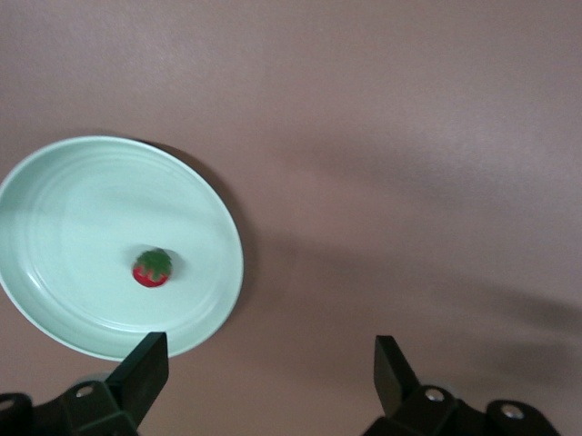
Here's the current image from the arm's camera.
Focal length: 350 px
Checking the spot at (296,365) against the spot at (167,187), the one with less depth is the spot at (167,187).
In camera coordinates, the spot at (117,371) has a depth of 4.6 in.
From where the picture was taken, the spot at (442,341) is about 14.1 in away.
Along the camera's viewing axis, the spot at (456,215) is 12.4 in out.
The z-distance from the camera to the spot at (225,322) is 13.3 in.
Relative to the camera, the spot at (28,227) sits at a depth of 11.3 in.
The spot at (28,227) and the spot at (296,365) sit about 10.7 in from each other.
